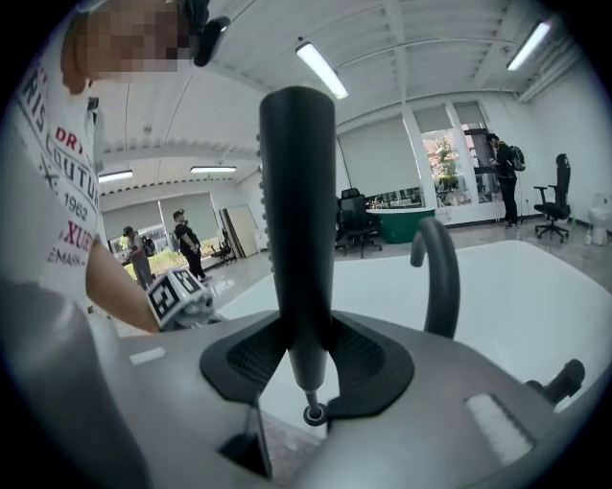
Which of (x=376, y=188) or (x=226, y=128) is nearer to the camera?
(x=226, y=128)

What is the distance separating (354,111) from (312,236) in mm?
3600

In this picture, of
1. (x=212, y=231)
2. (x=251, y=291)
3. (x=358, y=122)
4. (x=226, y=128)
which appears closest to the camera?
(x=251, y=291)

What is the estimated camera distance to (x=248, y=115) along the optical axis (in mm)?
1934

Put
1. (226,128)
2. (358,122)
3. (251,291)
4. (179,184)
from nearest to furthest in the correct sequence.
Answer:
(251,291), (226,128), (358,122), (179,184)

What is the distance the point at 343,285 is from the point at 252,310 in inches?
17.28

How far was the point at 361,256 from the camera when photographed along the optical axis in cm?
226.4

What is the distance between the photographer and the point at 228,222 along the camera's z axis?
4.476 metres

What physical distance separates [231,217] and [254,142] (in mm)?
2517

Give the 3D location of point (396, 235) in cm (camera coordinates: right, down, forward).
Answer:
(159.8, -15.7, 228.4)

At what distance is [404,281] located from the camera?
563 millimetres

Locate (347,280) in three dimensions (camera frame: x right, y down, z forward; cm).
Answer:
(21.0, 18.2, 69.9)

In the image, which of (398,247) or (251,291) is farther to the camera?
(398,247)

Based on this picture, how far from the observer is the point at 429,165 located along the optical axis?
2089 millimetres

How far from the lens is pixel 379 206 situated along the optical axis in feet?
10.160

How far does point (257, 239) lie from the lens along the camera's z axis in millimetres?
4738

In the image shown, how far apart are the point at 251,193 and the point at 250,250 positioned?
6.556ft

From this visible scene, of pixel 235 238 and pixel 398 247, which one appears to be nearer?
pixel 398 247

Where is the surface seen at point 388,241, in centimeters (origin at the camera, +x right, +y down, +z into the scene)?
(149.9, -5.7, 238.4)

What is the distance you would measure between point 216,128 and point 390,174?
3.657 m

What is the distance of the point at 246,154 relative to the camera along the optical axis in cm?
328.2

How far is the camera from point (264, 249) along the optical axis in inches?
188.46

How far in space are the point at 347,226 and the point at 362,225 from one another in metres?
0.257
